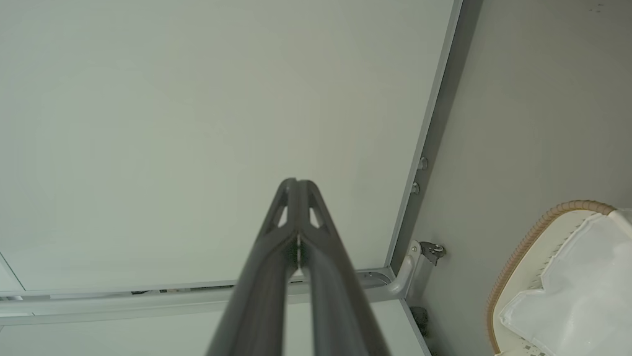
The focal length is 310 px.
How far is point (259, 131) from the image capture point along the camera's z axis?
721mm

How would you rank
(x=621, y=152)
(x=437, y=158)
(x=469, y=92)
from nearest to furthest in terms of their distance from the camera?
1. (x=621, y=152)
2. (x=469, y=92)
3. (x=437, y=158)

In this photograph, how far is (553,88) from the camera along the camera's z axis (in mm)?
533

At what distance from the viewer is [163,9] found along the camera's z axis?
0.546 metres

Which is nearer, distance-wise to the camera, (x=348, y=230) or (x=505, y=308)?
(x=505, y=308)

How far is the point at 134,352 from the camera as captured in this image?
29.12 inches

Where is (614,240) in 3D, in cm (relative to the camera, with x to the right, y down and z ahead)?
(36.4, 7.6, 39.5)

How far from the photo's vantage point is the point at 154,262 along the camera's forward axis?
0.887m

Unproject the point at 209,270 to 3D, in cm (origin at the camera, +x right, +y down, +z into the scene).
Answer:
(-33.5, 29.0, 94.0)

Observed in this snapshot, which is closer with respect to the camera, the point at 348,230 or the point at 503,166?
the point at 503,166

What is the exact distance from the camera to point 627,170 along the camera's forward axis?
17.00 inches

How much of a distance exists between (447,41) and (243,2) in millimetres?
447

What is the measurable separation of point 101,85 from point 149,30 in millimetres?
163

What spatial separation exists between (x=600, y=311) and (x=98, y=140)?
94.3 centimetres

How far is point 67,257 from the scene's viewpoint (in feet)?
2.691

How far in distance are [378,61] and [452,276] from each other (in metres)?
0.578

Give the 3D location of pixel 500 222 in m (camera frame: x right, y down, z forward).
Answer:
(0.378, 0.091, 0.666)

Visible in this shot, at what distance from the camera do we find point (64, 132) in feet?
2.063

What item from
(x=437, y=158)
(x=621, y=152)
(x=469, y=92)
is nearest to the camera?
(x=621, y=152)

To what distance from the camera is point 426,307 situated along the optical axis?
0.968m

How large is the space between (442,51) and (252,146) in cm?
48.5

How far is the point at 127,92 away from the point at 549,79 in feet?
2.648

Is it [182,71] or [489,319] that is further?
[182,71]
